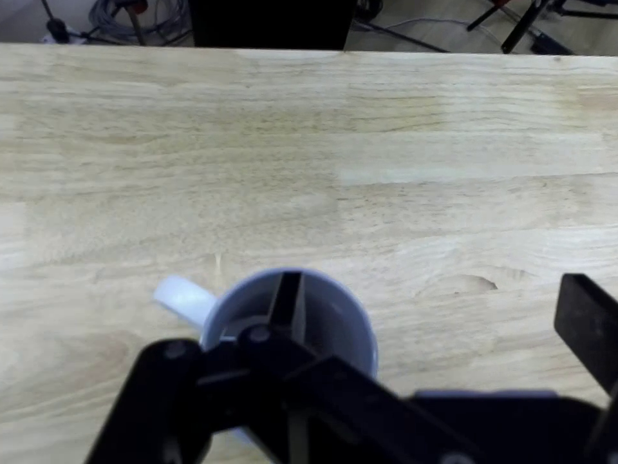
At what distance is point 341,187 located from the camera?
395 mm

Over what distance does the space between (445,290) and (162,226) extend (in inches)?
8.95

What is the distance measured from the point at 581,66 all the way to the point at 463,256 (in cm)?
26.8

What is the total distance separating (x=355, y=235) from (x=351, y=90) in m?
0.14

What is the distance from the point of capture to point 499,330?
372mm

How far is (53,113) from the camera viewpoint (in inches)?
15.01

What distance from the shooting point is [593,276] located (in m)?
0.40

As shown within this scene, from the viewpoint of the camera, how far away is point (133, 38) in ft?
3.96

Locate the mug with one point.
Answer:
(343, 322)

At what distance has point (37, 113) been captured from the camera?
37.9 centimetres

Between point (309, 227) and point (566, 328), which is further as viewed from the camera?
point (309, 227)

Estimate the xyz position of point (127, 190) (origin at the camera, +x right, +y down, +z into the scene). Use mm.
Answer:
(-136, -31, 369)

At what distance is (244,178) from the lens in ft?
1.26

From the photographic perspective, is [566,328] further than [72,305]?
No

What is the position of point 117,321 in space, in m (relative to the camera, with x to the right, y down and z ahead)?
(-0.132, 0.062, 0.337)

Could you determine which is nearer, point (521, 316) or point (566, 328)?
point (566, 328)

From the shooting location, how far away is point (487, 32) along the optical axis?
1403 millimetres

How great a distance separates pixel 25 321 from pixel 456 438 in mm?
334
